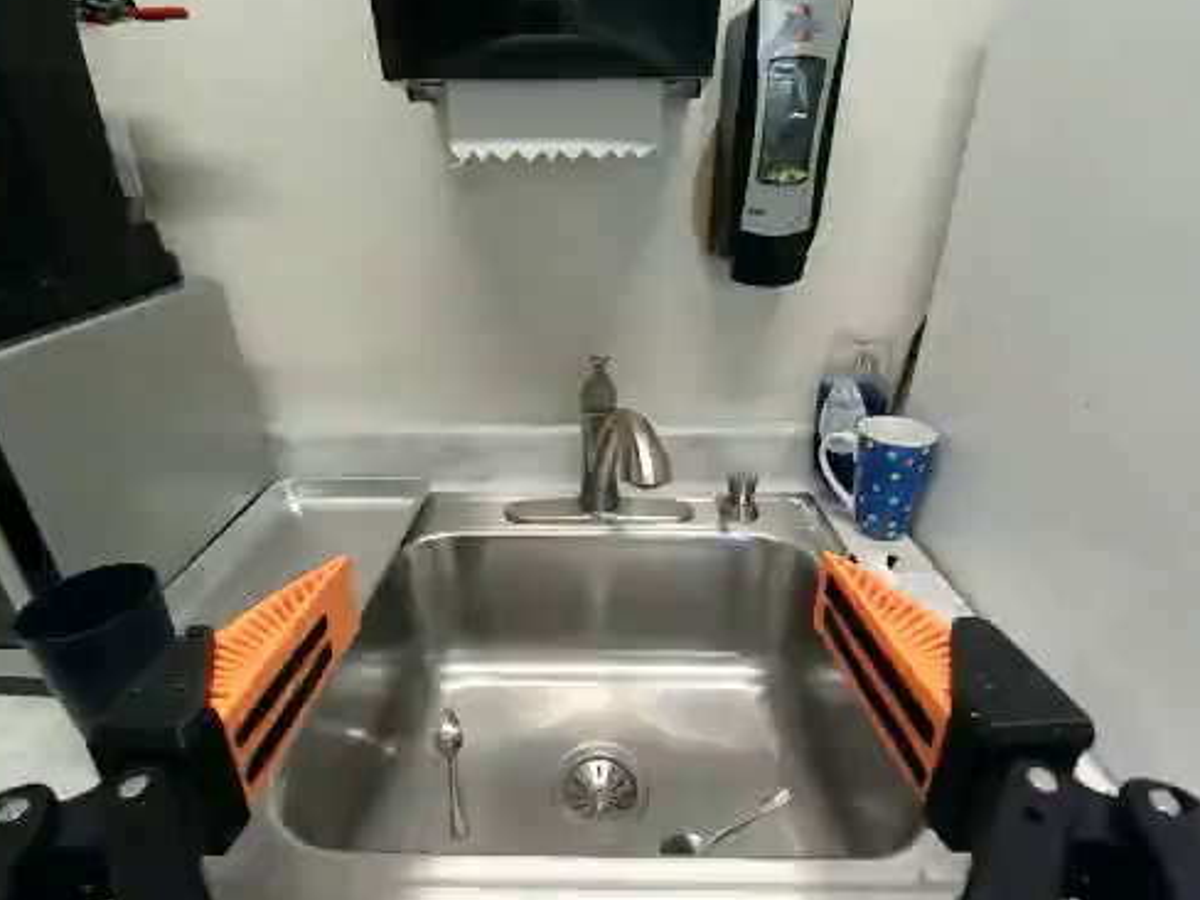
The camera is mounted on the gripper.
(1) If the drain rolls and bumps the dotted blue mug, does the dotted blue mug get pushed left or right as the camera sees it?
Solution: Right.
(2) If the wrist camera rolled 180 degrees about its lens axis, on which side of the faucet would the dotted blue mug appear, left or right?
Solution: Left.
